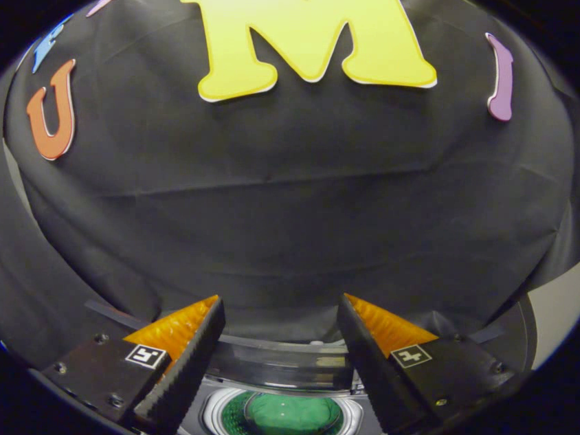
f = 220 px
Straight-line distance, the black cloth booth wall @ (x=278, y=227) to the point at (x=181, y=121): 0.30 m.
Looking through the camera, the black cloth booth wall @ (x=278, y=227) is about 0.45 m away.
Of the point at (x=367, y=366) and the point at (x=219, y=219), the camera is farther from the point at (x=219, y=219).
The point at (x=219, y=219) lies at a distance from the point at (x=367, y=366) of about 0.42 m.
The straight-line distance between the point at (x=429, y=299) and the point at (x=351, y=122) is 0.75 m.
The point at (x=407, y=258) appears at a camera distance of 0.51 m.
